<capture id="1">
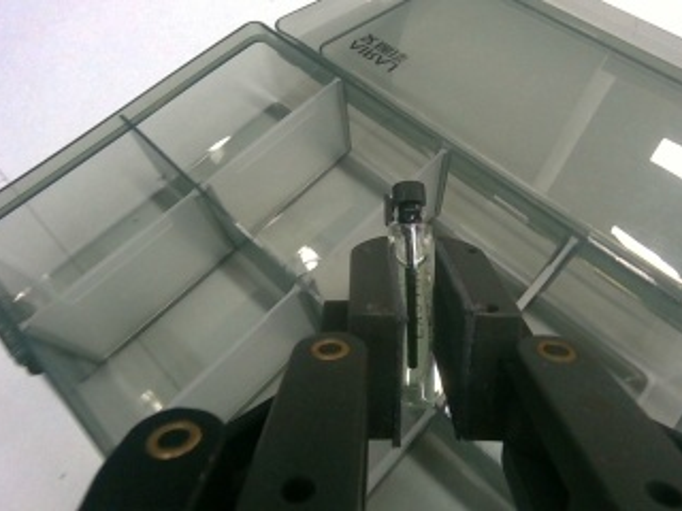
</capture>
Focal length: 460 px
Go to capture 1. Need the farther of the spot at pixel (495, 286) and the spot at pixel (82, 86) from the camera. spot at pixel (82, 86)
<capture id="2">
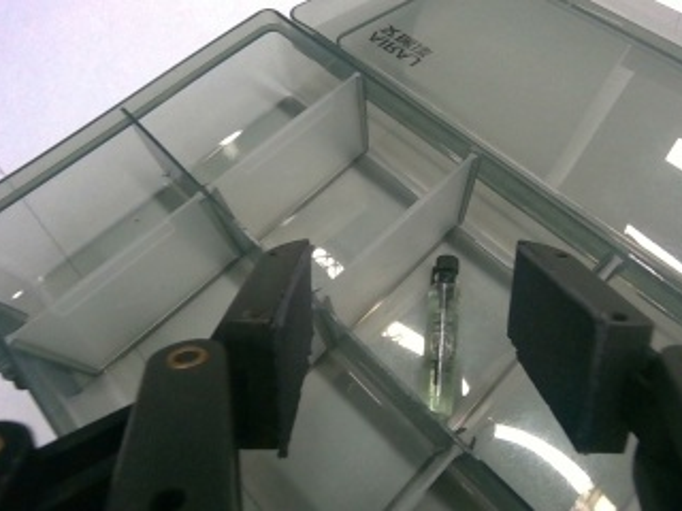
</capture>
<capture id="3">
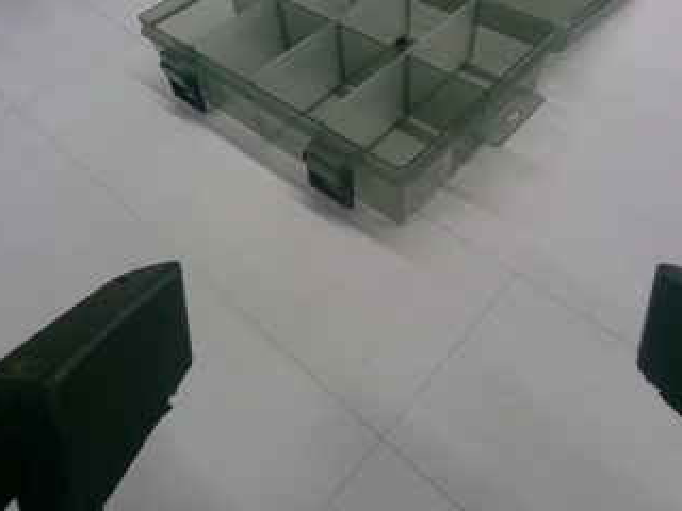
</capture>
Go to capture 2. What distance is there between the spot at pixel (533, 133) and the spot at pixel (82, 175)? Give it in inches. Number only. 6.6
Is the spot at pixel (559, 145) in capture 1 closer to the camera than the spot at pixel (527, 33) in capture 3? Yes.
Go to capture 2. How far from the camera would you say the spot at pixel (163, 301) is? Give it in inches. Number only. 6.1
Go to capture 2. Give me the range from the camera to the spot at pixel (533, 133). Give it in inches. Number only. 7.3
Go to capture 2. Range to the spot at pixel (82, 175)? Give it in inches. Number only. 6.2
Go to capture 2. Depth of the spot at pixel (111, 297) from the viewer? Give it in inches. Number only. 5.4
